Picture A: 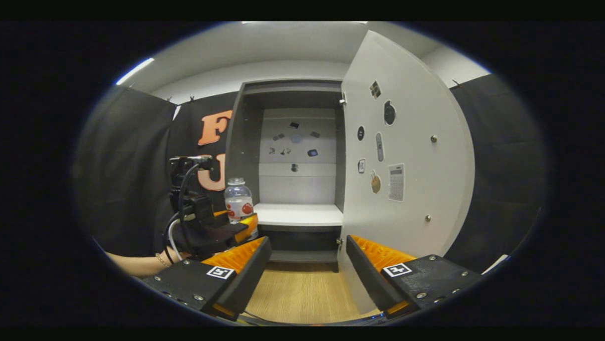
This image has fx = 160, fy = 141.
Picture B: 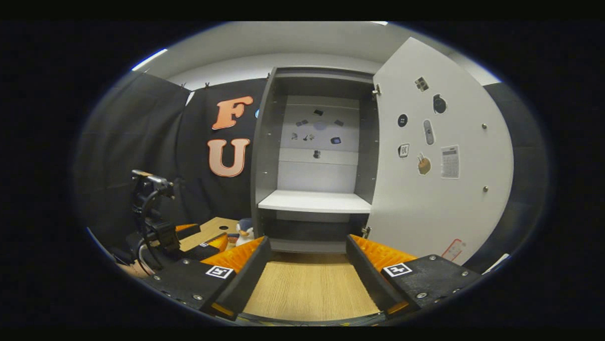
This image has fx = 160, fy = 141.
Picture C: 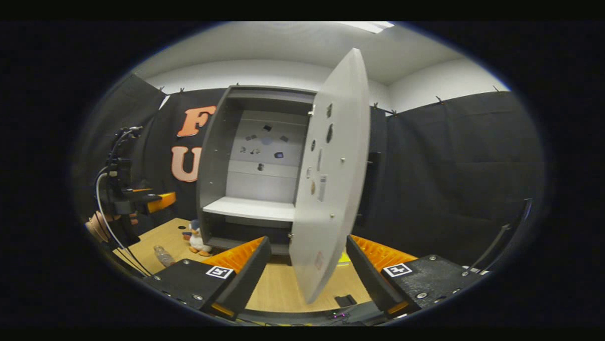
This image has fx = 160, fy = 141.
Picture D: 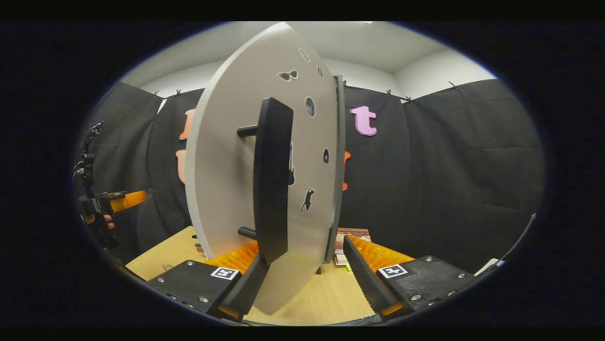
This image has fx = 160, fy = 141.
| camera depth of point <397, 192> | 0.985 m |
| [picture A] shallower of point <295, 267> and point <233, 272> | point <233, 272> |
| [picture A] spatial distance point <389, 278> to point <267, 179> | 0.773 m |
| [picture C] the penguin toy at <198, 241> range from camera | 0.596 m |
